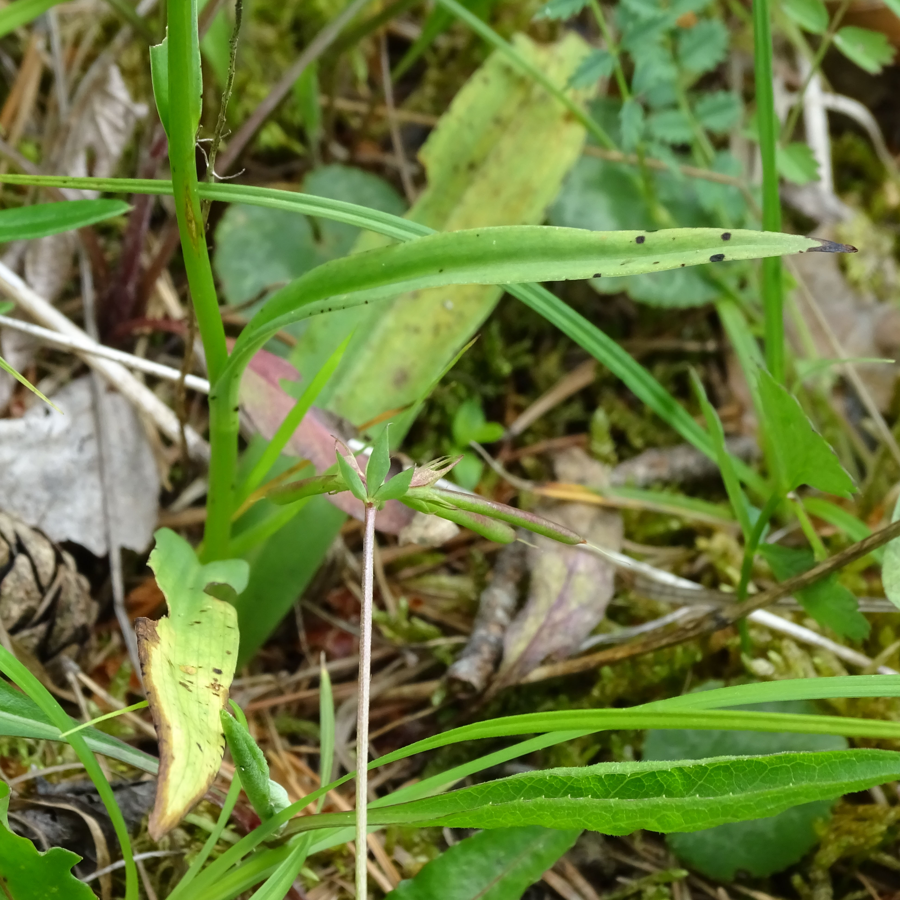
1. Compute the depth of the yellow withered leaf at [189, 671] in camera coordinates. [inches]
7.2 in.
2. How wide is the yellow withered leaf at [189, 671] from the gripper's point of view in inches?
0.6 in.
3. Tell me the actual length of the seed pod at [498, 513]. [inches]
1.1 in.
4. How long is the yellow withered leaf at [189, 671] in actual size in inches?
1.7 in.
